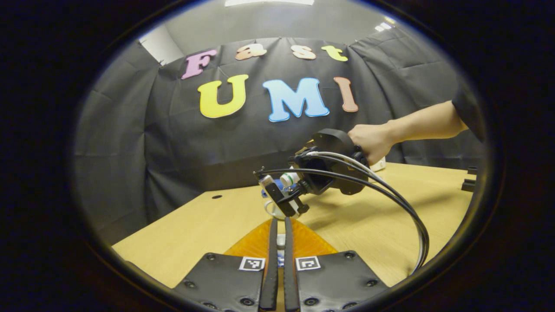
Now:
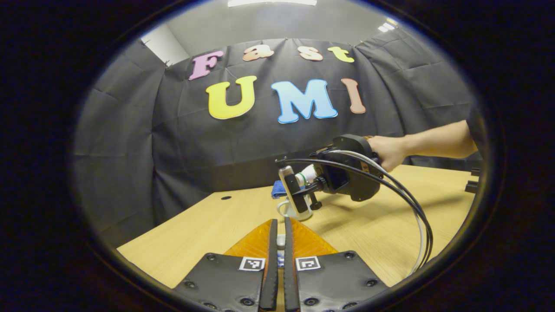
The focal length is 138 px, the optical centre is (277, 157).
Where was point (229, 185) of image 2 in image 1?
[220, 184]
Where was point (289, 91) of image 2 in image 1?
[281, 90]
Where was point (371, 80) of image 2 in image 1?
[364, 79]
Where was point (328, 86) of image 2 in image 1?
[320, 84]
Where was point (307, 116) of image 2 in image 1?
[298, 114]
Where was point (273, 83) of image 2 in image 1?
[264, 81]
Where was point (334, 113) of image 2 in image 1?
[326, 112]
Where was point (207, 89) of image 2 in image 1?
[199, 88]
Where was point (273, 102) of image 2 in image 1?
[264, 100]
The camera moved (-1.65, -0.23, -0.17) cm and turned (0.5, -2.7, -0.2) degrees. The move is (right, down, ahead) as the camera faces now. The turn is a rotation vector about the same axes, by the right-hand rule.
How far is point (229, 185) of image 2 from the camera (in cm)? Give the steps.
Match in image 1: (220, 184)
Lens distortion: too large to triangulate
Estimated depth ≈ 82.8 cm
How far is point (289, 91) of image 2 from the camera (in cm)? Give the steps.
Match in image 1: (281, 90)
Lens distortion: too large to triangulate
Estimated depth ≈ 77.9 cm
